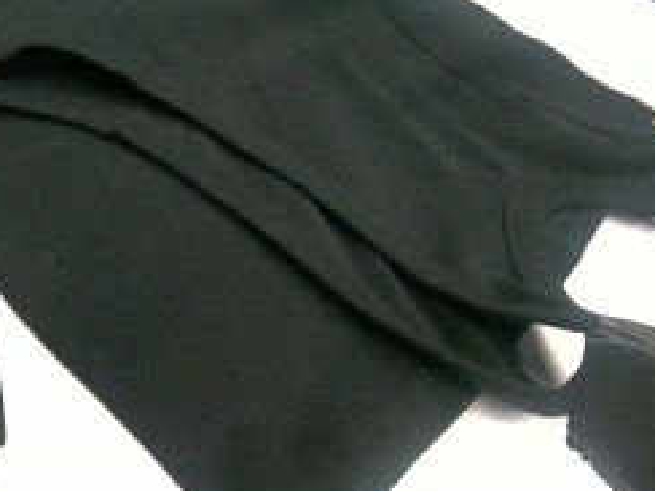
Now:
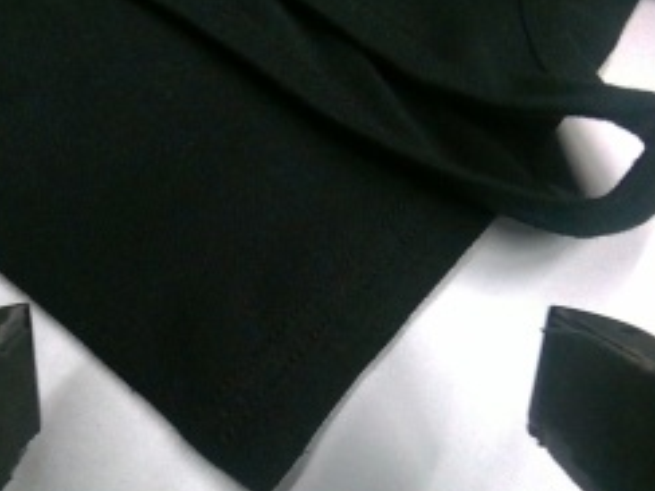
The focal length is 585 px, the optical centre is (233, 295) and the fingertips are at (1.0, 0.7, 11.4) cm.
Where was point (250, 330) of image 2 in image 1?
[287, 466]
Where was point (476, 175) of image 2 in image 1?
[466, 360]
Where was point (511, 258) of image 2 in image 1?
[492, 427]
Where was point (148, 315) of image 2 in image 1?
[211, 446]
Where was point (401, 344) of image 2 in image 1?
[405, 489]
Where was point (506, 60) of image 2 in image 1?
[492, 270]
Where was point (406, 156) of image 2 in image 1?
[412, 341]
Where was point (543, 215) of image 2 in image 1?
[517, 397]
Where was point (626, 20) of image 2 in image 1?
[587, 244]
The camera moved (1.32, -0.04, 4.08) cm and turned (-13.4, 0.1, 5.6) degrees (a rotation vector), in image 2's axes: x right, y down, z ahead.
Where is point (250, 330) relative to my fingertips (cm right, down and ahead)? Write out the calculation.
In image 1: (287, 466)
Lens distortion: small
Corrected for the turn = (287, 466) rotated by (13.4, -0.1, -5.6) degrees = (293, 319)
Disparity in x = 293 − 250 = 43 px
Pixels from centre = 293 − 233 = 60 px
Depth = (focal length × move right − pixels from centre × move ahead) ÷ disparity = (585 × 1.32 − 60 × 4.08) ÷ 43 = (772.2 − 244.8) ÷ 43 = 527.4 ÷ 43 = 12.3 cm
Right of the camera = (x − centre x) × depth ÷ focal length = (250 − 233) × 12.3 ÷ 585 = 0.4 cm
Down from the camera = (y − centre y) × depth ÷ focal length = (330 − 295) × 12.3 ÷ 585 = 0.7 cm
From the fingertips = (right, down, depth) − fingertips = (0.4, 0.7, 12.3) − (1.0, 0.7, 11.4) = (-0.6, 0.0, 0.9) cm
Between the fingers? maybe
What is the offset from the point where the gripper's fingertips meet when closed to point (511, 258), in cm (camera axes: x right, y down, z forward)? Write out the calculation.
In image 1: (492, 427)
Lens distortion: small
Corrected for the turn = (492, 427) rotated by (13.4, -0.1, -5.6) degrees = (491, 263)
Disparity in x = 491 − 511 = -20 px
Pixels from centre = 491 − 233 = 258 px
Depth = (focal length × move right − pixels from centre × move ahead) ÷ disparity = (585 × 1.32 − 258 × 4.08) ÷ (-20) = (772.2 − 1052.64) ÷ (-20) = -280.44 ÷ (-20) = 14.0 cm
Right of the camera = (x − centre x) × depth ÷ focal length = (511 − 233) × 14.0 ÷ 585 = 6.7 cm
Down from the camera = (y − centre y) × depth ÷ focal length = (258 − 295) × 14.0 ÷ 585 = -0.9 cm
From the fingertips = (right, down, depth) − fingertips = (6.7, -0.9, 14.0) − (1.0, 0.7, 11.4) = (5.7, -1.6, 2.6) cm
Between the fingers? no
